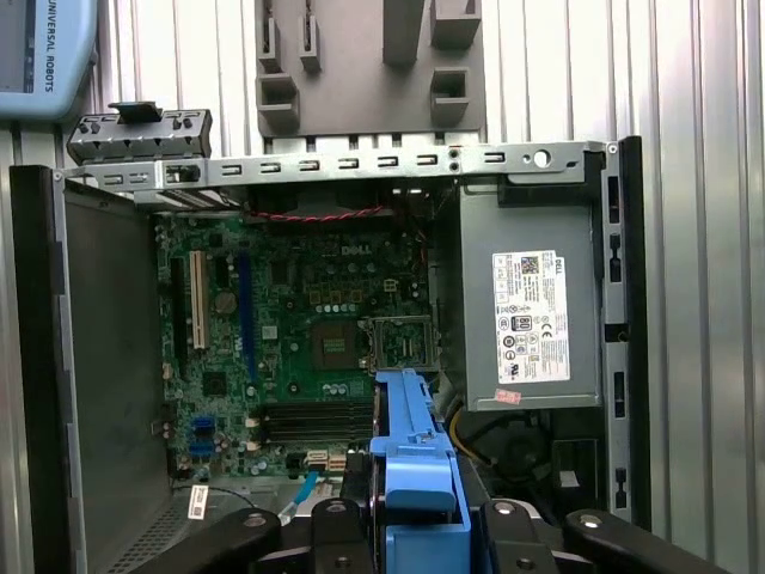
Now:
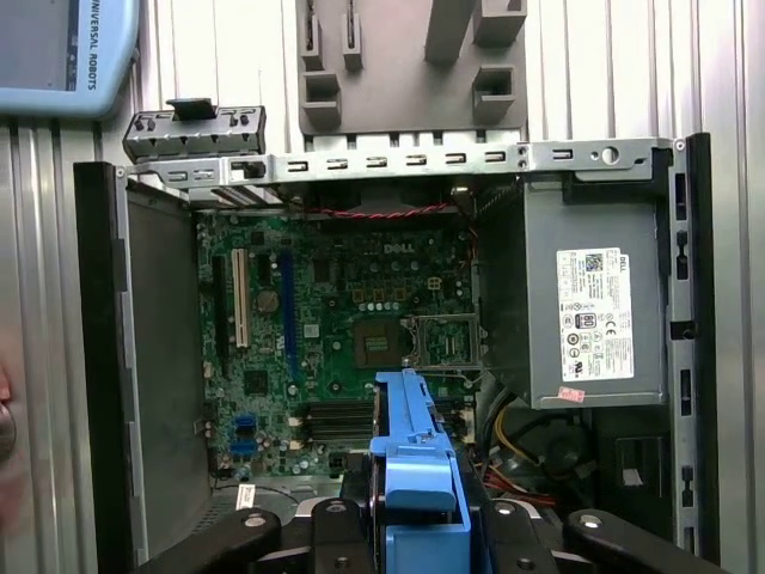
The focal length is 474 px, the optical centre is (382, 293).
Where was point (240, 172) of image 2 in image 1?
[175, 176]
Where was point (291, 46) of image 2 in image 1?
[250, 48]
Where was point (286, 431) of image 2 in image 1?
[244, 432]
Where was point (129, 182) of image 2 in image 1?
[71, 185]
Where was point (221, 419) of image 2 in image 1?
[180, 420]
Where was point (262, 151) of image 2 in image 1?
[206, 154]
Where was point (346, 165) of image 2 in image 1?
[279, 169]
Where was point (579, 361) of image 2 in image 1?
[515, 364]
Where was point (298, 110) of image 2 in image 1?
[256, 113]
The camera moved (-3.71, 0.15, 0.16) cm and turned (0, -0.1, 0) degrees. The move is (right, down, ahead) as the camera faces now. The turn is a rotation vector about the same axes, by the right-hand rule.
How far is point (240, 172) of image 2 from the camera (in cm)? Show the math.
Same point in image 1: (175, 176)
Lens distortion: small
Without the rotation = (175, 176) rotated by (0, 0.1, 0) degrees = (176, 176)
Disparity in x = 176 - 240 = -64 px
Pixels from centre = 176 - 382 = -206 px
Depth = (focal length * move right - pixels from centre * move ahead) / disparity = (474 * (-3.71) - (-206) * 0.16) / (-64) = (-1758.54 - (-32.96)) / (-64) = -1725.58 / (-64) = 27.0 cm
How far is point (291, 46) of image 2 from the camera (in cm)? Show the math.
Same point in image 1: (250, 48)
Lens distortion: small
Without the rotation = (250, 48) rotated by (0, 0.1, 0) degrees = (251, 48)
Disparity in x = 251 - 291 = -40 px
Pixels from centre = 251 - 382 = -131 px
Depth = (focal length * move right - pixels from centre * move ahead) / disparity = (474 * (-3.71) - (-131) * 0.16) / (-40) = (-1758.54 - (-20.96)) / (-40) = -1737.58 / (-40) = 43.4 cm
